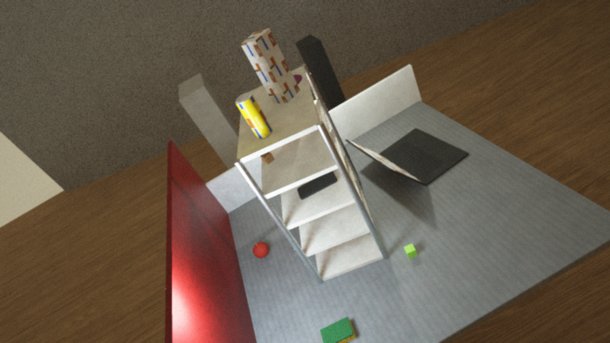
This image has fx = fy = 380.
In this photo, of the box @ column 270, row 66 and pixel column 423, row 170, the one closer to the camera is the box @ column 270, row 66.
From the camera, pixel column 404, row 108 is more distant than the cube @ column 410, row 251 by 0.73 meters.
Measured from the camera, the sponge @ column 338, row 332 is 1.22 meters away.
Looking through the camera, the laptop @ column 417, row 156 is about 1.71 meters away.
Along the camera's viewing axis, pixel column 339, row 328 is 1.23 meters out.
